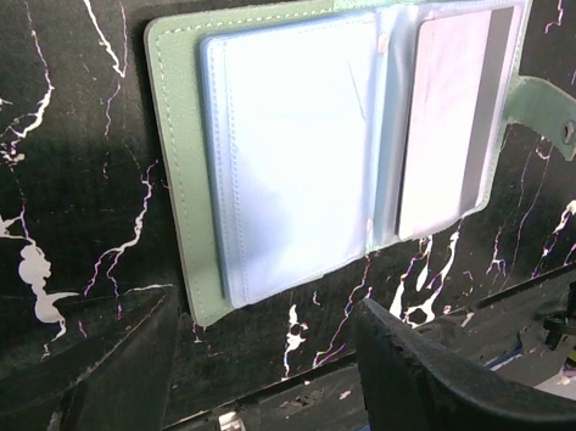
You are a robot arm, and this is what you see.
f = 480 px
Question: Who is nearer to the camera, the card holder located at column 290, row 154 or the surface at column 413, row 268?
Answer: Of the card holder located at column 290, row 154 and the surface at column 413, row 268, the one in front from the camera's view is the card holder located at column 290, row 154.

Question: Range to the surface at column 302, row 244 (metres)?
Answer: Relative to the camera, the surface at column 302, row 244 sits at a depth of 0.180 metres.

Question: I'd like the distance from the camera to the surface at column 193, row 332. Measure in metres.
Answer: The camera is separated from the surface at column 193, row 332 by 0.179 metres.

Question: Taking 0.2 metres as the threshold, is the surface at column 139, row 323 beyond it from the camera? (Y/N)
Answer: N

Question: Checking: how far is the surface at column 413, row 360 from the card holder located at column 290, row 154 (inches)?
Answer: The surface at column 413, row 360 and the card holder located at column 290, row 154 sit about 3.5 inches from each other.

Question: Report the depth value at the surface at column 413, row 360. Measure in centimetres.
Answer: The surface at column 413, row 360 lies at roughly 9.1 centimetres from the camera.

